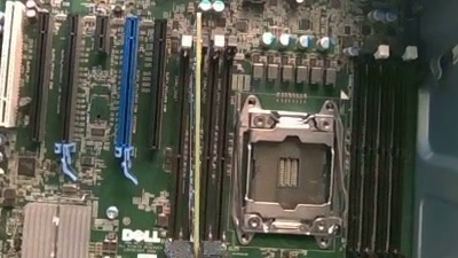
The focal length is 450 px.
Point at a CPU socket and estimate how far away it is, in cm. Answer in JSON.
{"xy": [287, 158], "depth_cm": 32.0}
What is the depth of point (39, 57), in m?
0.32
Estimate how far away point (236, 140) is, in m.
0.32
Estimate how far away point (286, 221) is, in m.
0.32
